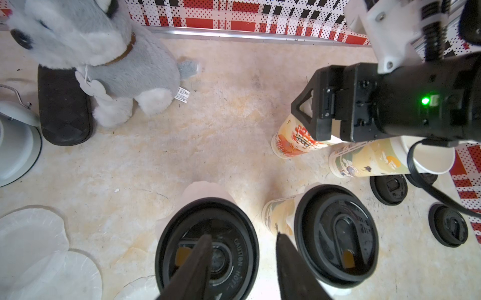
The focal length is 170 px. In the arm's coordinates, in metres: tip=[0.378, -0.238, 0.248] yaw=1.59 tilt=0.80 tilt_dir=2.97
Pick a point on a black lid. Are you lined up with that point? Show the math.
Black lid: at (239, 254)
Where the gripper would land, going straight down: (231, 231)
Gap right in the image: about 0.007 m
Gap up in the image: about -0.016 m
Image right, in the arm's axes = (cos(yaw), sin(yaw)) = (cos(1.59), sin(1.59)) = (-0.019, 1.000)
Image up, in the arm's axes = (-sin(yaw), cos(yaw)) = (-1.000, -0.019)
Move = gap right * image right + gap up * image up = 0.007 * (-0.019, 1.000) + (-0.016) * (-1.000, -0.019) = (0.016, 0.007) m
New position = tip + move = (0.378, -0.238) + (0.016, 0.007) = (0.394, -0.231) m
Distance to move = sqrt(0.016^2 + 0.007^2) = 0.017 m
Lined up (within 0.02 m)? 0.017 < 0.02, so yes
